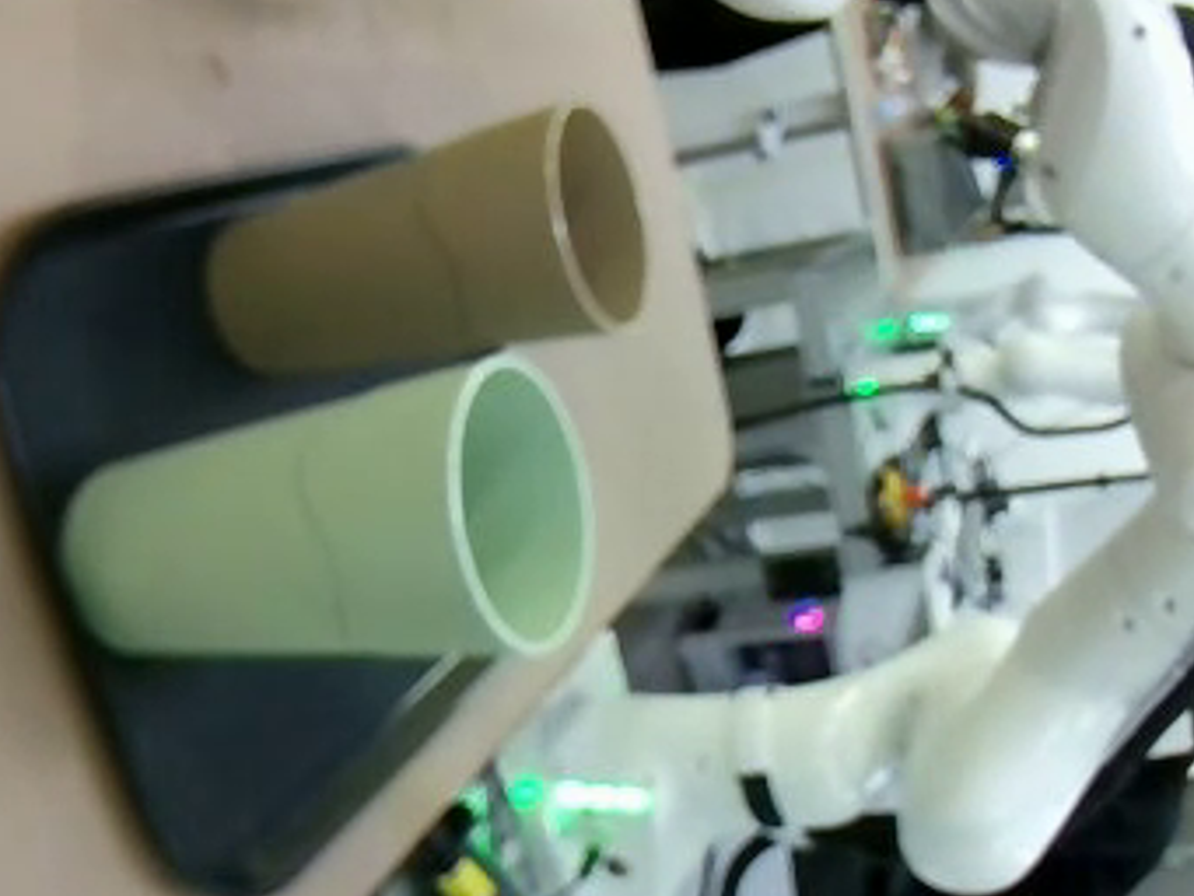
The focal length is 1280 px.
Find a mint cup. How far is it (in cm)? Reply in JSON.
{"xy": [400, 519], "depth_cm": 33.1}
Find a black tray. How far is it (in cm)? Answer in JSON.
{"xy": [243, 754], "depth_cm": 47.5}
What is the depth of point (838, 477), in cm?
226.8
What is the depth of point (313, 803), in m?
0.511
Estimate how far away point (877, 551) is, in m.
2.462
